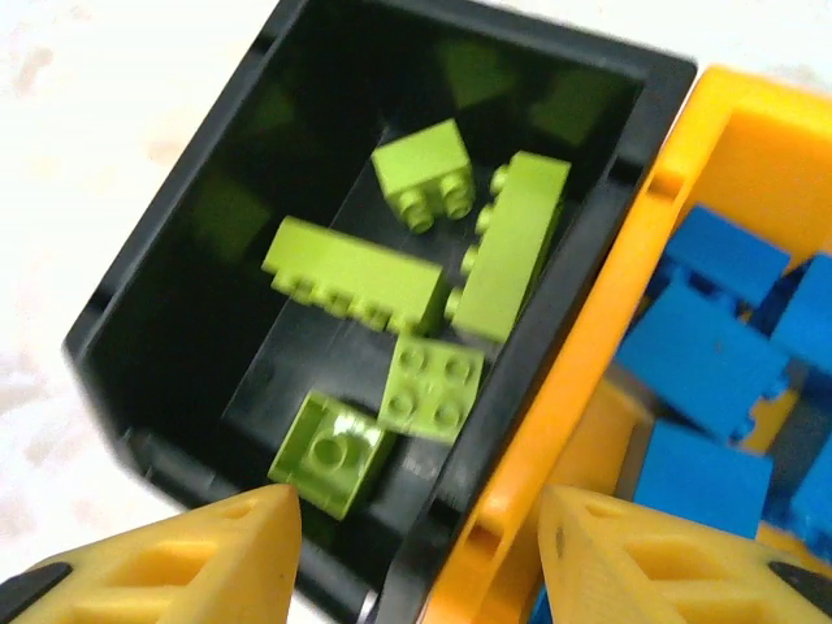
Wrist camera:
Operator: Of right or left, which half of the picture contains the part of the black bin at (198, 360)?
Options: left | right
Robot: left
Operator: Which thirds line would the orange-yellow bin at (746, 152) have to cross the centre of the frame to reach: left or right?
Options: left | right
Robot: left
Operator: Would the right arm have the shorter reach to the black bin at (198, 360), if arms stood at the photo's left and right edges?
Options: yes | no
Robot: no
